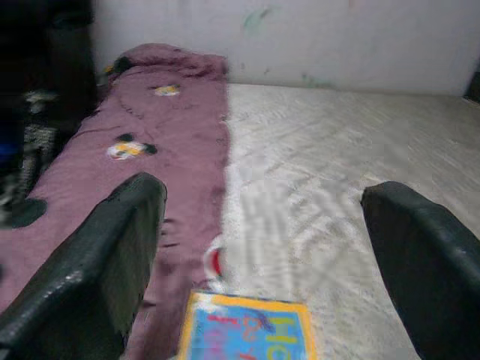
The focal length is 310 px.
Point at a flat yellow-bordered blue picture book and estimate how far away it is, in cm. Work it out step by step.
Pixel: (247, 334)
Opposite edges: (183, 325), (311, 325)
Apparent size = 311 - 183 = 128 px
Actual size ≈ 18.2 cm
Distance = focal length × actual size / apparent size = 310 × 18.2 / 128 = 44.1 cm
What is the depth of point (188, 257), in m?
0.488
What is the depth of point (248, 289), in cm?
49.0
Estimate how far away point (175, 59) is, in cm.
127.5
